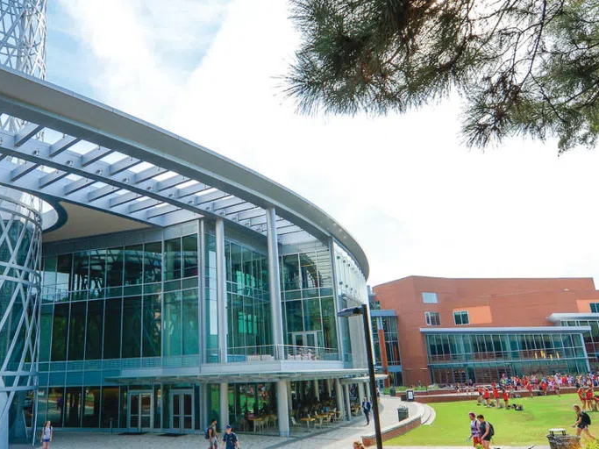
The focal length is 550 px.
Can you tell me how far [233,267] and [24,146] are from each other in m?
11.2

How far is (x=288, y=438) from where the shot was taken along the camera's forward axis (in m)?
20.3

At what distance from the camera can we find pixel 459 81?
6730 mm

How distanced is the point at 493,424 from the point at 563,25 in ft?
60.4

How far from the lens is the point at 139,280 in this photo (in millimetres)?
24108

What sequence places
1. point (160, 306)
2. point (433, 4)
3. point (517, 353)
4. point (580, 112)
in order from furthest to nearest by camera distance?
point (517, 353) > point (160, 306) > point (580, 112) > point (433, 4)

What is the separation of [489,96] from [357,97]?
1794 millimetres

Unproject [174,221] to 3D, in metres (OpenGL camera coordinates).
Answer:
(-5.65, 0.13, -24.12)

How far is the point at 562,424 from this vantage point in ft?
66.9

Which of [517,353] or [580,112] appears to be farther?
[517,353]

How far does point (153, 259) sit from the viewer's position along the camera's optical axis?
2409 cm

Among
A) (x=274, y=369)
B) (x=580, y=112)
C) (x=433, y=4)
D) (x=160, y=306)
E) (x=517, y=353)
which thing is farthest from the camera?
(x=517, y=353)

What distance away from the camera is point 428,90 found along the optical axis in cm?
663

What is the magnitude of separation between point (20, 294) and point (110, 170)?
20.9 ft

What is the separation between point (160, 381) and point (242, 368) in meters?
4.66

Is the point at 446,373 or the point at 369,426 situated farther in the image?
the point at 446,373

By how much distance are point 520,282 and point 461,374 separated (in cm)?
2364

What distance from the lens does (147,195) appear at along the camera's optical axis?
1962 cm

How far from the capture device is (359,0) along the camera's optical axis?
5164mm

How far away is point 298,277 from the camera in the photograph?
27689mm

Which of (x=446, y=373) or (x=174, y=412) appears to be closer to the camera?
(x=174, y=412)

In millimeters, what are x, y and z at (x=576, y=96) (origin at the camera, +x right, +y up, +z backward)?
(3466, 1623, -7541)

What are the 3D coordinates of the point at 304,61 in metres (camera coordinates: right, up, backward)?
(0.03, 1.77, -6.03)
